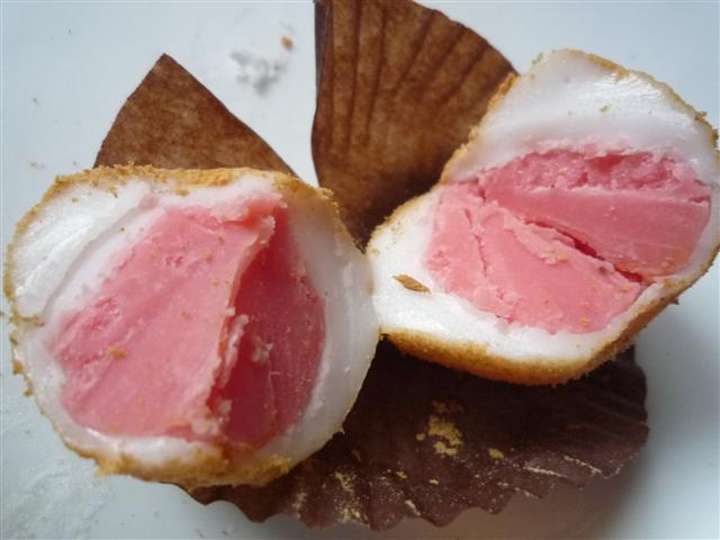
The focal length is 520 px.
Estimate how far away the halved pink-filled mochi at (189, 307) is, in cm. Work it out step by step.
Endpoints: (10, 333), (377, 333)
True size ≈ 6.3 cm
Apparent size = 377 - 10 = 367 px
Depth = focal length × true size / apparent size = 520 × 6.3 / 367 = 8.9 cm
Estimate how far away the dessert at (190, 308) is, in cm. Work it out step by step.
Endpoints: (9, 333), (379, 333)
True size ≈ 6.4 cm
Apparent size = 379 - 9 = 370 px
Depth = focal length × true size / apparent size = 520 × 6.4 / 370 = 9.0 cm
